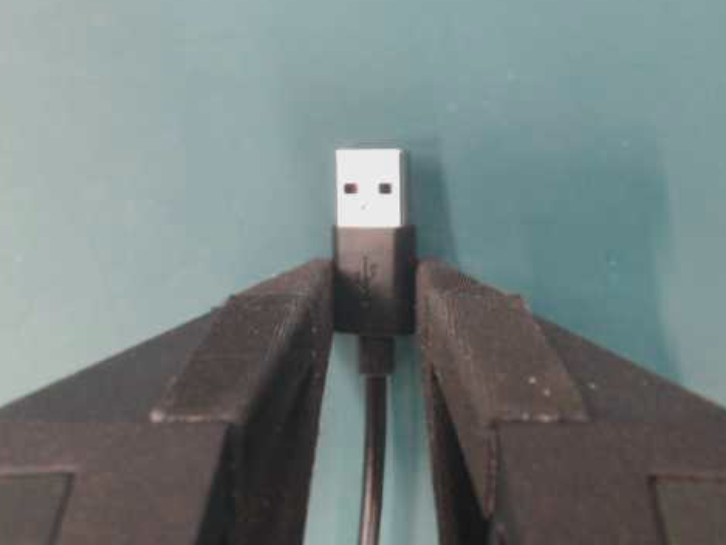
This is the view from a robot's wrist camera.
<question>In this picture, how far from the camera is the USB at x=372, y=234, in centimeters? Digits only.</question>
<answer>15.7</answer>
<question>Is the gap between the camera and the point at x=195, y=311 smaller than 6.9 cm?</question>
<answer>no</answer>
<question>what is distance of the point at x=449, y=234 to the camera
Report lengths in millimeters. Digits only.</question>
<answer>148</answer>
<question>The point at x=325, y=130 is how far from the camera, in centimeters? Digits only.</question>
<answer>14.7</answer>
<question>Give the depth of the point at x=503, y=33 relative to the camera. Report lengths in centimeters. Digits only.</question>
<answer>14.0</answer>
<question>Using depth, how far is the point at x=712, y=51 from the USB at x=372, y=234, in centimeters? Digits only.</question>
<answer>5.6</answer>
